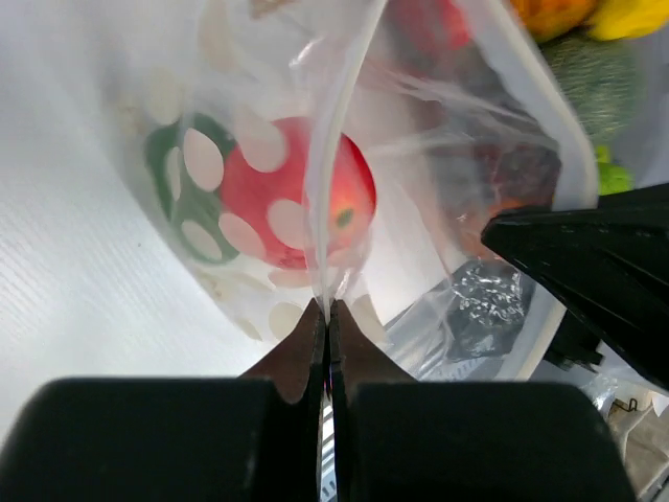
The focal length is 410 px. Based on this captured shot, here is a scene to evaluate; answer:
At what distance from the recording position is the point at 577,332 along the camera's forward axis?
1.439ft

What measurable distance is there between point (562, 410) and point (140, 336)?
338 mm

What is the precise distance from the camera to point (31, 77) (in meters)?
0.242

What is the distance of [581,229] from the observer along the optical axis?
13.5 cm

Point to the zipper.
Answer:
(332, 137)

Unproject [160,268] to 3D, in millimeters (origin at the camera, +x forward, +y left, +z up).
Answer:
(313, 135, -10)

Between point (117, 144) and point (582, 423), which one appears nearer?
point (582, 423)

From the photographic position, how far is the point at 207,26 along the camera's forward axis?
0.279 meters

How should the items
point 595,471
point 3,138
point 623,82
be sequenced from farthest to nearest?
1. point 623,82
2. point 3,138
3. point 595,471

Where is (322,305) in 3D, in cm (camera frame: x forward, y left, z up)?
(13.4, 0.5, -1.7)

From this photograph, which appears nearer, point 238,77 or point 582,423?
point 582,423

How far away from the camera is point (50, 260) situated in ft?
0.895

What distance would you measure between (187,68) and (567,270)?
266mm

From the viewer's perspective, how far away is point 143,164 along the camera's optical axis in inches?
11.25

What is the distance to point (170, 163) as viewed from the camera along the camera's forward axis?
29.2 cm

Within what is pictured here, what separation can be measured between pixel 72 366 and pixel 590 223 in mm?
338

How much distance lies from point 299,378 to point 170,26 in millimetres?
277

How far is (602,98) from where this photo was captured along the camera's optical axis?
356mm
